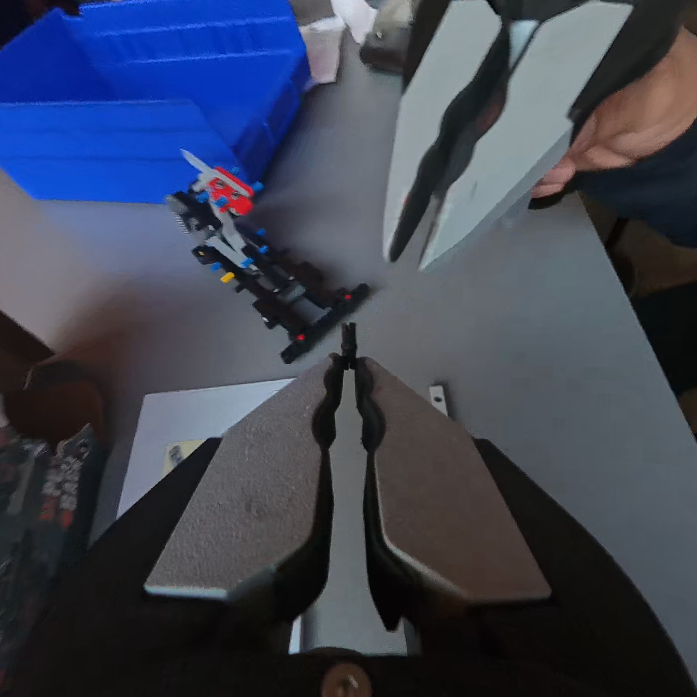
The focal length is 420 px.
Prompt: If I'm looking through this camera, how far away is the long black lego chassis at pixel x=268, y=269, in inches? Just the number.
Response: 13.1

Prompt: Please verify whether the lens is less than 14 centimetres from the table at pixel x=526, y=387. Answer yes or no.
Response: No.

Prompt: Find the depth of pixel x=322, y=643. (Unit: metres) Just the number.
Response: 0.203

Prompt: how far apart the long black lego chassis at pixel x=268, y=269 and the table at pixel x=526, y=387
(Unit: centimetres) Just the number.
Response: 20.8

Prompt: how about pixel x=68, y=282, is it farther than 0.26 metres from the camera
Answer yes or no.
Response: Yes.

